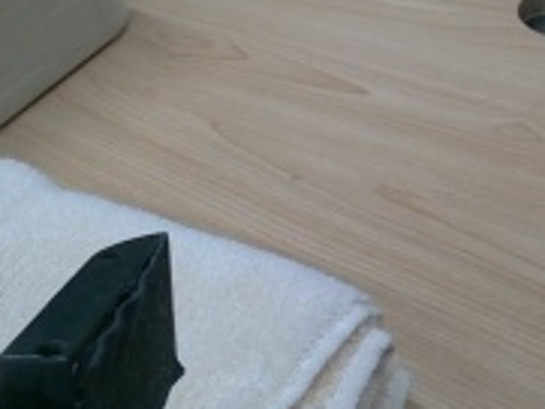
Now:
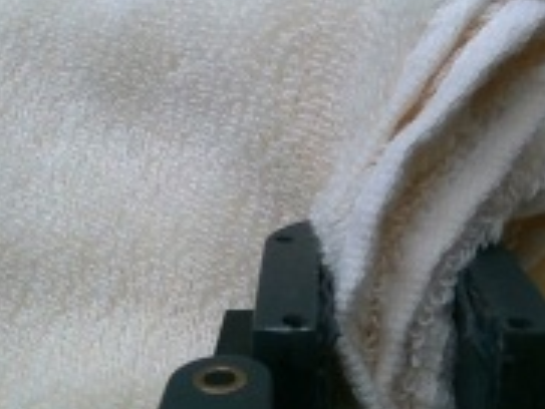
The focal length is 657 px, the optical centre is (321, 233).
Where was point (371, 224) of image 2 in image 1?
out of view
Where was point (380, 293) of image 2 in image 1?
out of view
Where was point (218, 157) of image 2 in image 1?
out of view
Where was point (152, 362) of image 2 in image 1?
out of view
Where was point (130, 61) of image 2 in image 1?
out of view
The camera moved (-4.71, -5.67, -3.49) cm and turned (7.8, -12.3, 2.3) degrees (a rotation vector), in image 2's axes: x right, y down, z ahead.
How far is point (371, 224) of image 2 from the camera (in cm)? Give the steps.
Same point in image 1: out of view, so can't triangulate
Depth by eye ≈ 8.0 cm
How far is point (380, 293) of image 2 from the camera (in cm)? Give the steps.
Same point in image 1: out of view, so can't triangulate
Depth by eye ≈ 8.2 cm
